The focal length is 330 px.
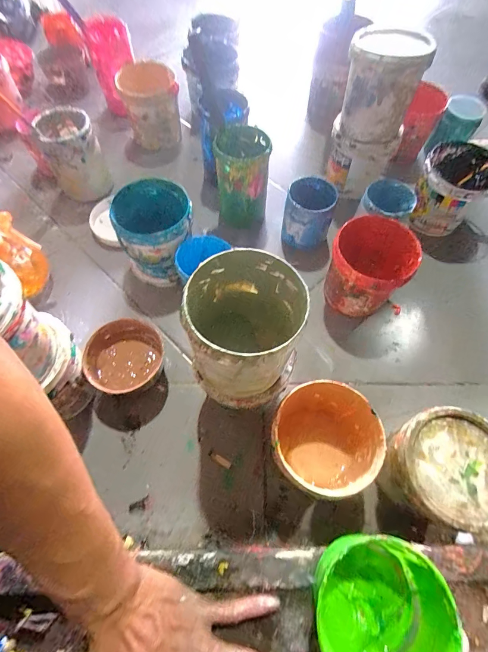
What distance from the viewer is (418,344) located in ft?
1.84

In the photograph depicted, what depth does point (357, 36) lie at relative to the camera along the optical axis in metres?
0.52

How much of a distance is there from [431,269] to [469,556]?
46.7 centimetres

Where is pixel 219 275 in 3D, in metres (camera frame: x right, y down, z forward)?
(-0.026, -0.053, 0.344)

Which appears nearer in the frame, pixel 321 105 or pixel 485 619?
pixel 485 619

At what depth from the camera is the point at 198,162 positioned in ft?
2.62

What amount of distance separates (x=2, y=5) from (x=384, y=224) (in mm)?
1100

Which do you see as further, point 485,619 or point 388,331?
point 388,331

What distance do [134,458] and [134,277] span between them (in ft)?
1.03

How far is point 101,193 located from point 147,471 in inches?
21.02

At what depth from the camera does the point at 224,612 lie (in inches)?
11.79

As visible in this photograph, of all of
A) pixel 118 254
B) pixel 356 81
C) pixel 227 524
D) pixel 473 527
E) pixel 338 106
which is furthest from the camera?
pixel 338 106

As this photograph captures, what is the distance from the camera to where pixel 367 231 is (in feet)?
1.82

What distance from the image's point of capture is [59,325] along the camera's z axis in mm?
433

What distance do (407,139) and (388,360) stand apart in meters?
0.47

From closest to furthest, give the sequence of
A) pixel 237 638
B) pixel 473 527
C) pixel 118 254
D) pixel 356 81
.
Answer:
pixel 237 638 → pixel 473 527 → pixel 356 81 → pixel 118 254

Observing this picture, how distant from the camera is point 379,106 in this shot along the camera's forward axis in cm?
53.7

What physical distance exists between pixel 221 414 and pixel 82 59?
3.036ft

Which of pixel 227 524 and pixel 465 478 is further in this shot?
pixel 227 524

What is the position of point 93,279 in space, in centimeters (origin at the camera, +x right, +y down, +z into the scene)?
(-27.9, -8.6, 61.2)

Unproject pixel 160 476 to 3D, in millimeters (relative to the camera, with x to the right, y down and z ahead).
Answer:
(-117, 212, 468)

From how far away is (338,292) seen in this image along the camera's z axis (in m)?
0.55

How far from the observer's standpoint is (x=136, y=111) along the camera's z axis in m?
0.69
